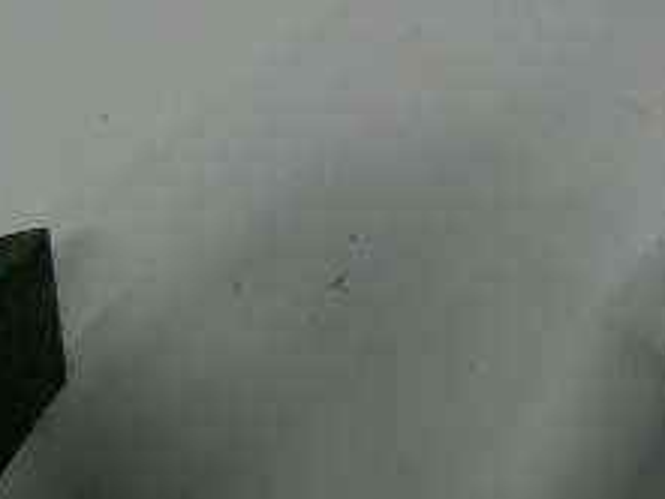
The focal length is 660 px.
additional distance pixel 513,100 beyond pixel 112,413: 23 millimeters
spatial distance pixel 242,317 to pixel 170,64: 52 millimeters
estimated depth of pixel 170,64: 122 millimeters
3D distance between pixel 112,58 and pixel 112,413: 67 millimeters
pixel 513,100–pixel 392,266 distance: 41 millimeters
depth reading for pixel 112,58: 122 millimeters
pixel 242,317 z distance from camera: 103 millimeters
